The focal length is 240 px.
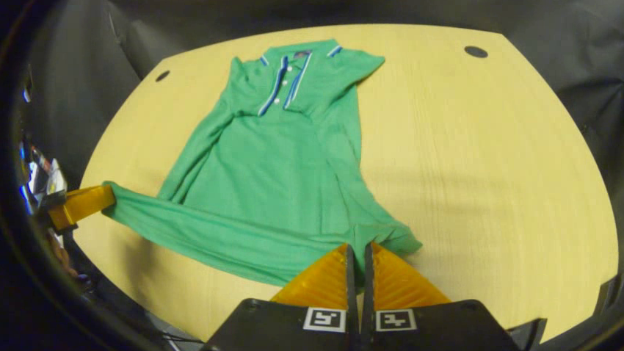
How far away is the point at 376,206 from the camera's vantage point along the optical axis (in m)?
0.242

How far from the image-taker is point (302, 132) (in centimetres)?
31.3

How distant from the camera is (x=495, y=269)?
17.3 cm

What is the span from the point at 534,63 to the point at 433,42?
314 millimetres

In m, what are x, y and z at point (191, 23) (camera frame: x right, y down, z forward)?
(-0.449, -0.533, 0.547)

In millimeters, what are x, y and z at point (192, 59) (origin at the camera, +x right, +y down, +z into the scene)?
(-376, -359, 547)

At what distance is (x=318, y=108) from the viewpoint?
32.2 centimetres

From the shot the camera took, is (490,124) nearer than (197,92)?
Yes

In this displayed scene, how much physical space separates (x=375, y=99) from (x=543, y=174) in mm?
278

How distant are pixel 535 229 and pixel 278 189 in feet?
1.034

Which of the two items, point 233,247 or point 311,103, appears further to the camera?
point 311,103

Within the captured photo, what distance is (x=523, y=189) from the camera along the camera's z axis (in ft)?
0.655

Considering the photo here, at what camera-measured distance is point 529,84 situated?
0.862ft

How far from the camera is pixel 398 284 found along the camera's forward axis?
96 mm

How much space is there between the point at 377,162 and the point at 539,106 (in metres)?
0.319

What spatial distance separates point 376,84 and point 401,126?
10.6cm

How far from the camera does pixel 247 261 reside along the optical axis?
0.239m

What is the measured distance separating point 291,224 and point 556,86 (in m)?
0.715

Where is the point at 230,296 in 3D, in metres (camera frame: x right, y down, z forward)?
(-0.101, 0.158, 0.225)

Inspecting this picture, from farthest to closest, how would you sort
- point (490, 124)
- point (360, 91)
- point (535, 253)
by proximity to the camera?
point (360, 91) > point (490, 124) > point (535, 253)

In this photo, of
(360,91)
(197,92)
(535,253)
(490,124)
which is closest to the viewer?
(535,253)

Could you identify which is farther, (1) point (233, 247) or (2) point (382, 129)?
(2) point (382, 129)

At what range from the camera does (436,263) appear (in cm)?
19.9
